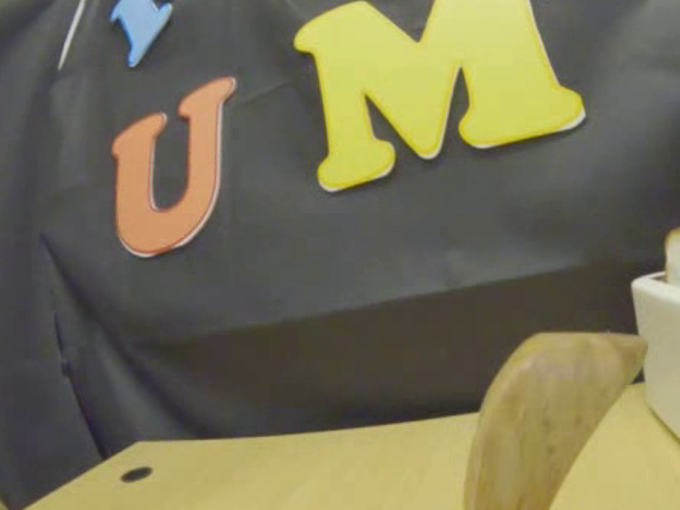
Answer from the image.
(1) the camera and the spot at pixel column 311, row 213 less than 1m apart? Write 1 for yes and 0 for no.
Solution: 1
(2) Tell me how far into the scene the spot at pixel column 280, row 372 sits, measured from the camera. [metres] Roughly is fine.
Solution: Roughly 0.72m
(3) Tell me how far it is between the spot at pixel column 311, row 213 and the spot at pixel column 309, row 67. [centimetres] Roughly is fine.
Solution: Roughly 25cm
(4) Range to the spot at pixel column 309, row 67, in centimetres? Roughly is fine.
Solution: Roughly 70cm
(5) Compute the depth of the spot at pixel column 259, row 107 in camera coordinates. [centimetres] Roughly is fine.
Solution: Roughly 75cm
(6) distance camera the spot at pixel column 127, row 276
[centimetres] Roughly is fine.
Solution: Roughly 89cm
